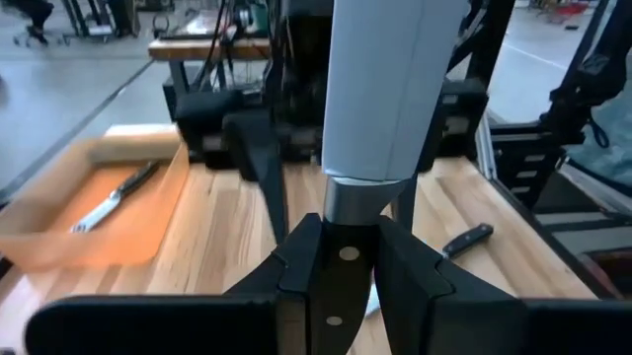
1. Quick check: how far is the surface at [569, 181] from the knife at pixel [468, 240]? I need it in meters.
2.34 m
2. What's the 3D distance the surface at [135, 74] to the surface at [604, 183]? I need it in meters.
4.63 m
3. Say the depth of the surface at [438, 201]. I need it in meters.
0.55 m
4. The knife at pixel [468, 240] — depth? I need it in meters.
0.45 m
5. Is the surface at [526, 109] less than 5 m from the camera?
Yes
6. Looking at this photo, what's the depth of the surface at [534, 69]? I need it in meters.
3.65 m
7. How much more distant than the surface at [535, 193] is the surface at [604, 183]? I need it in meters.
1.30 m
